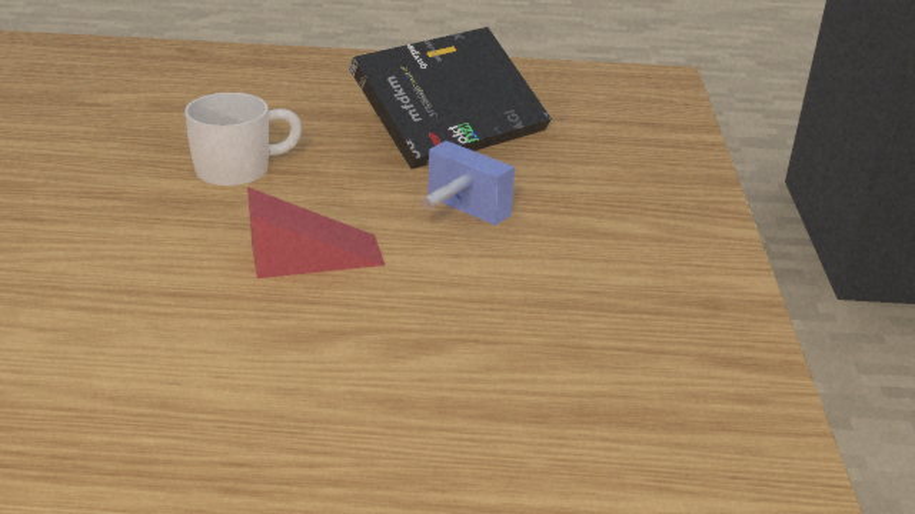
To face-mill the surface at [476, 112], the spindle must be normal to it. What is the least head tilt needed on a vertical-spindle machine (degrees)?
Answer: 29 deg
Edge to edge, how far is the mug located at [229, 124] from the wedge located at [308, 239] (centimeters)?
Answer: 10.4cm
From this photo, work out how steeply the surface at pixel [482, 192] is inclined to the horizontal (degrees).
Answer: 90 deg
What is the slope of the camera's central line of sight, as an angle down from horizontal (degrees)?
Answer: 32 deg
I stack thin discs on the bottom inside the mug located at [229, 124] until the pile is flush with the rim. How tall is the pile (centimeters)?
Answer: 5.6cm
